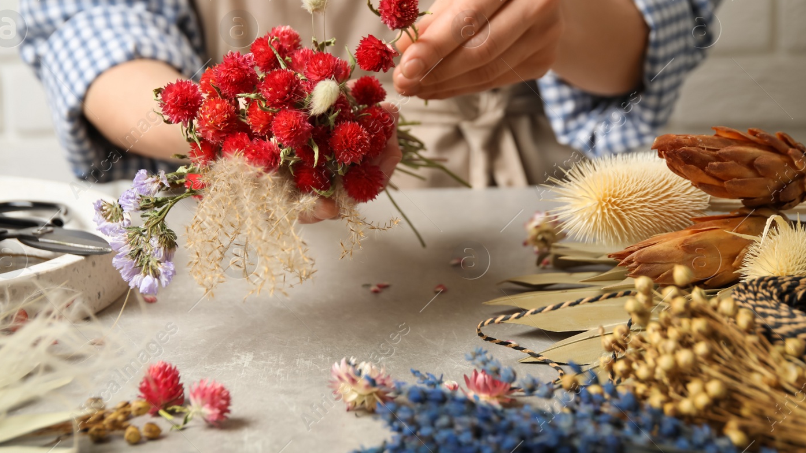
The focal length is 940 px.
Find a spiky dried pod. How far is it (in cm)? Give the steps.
Pixel: (623, 200)
Edges: (551, 200), (706, 198)
Size in pixels = √((706 - 551)² + (200 - 198)²) = 155 px
Real size ≈ 9.6 cm
Depth = focal length × real size / size in pixels = 940 × 9.6 / 155 = 58.2 cm
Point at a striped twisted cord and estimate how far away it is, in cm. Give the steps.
Pixel: (542, 311)
Edges: (484, 340), (635, 290)
Size in pixels = √((635 - 484)² + (340 - 290)²) = 159 px
Real size ≈ 9.2 cm
Depth = focal length × real size / size in pixels = 940 × 9.2 / 159 = 54.4 cm
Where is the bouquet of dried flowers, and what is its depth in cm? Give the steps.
Pixel: (268, 152)
Edges: (135, 286), (418, 0)
Size in pixels = √((418 - 135)² + (286 - 0)²) = 402 px
Real size ≈ 24.1 cm
Depth = focal length × real size / size in pixels = 940 × 24.1 / 402 = 56.4 cm
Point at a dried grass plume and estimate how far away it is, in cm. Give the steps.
Pixel: (258, 227)
Edges: (189, 226), (389, 226)
Size in pixels = 389 - 189 = 200 px
Real size ≈ 11.7 cm
Depth = focal length × real size / size in pixels = 940 × 11.7 / 200 = 55.0 cm
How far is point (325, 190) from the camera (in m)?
0.566
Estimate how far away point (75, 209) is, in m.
0.726
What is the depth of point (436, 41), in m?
0.614
